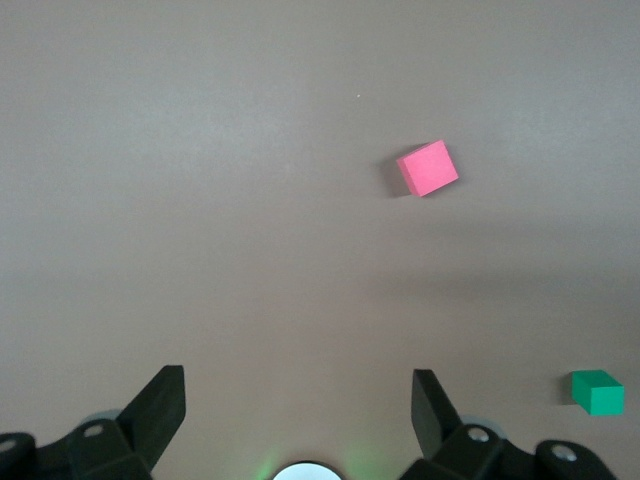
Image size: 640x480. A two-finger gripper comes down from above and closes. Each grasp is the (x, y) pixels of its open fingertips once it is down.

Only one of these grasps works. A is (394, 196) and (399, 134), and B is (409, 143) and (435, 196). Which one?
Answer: B

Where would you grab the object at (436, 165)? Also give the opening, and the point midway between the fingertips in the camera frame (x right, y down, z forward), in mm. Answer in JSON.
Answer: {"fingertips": [[400, 181], [451, 155]], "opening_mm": 82, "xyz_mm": [150, -111, 567]}

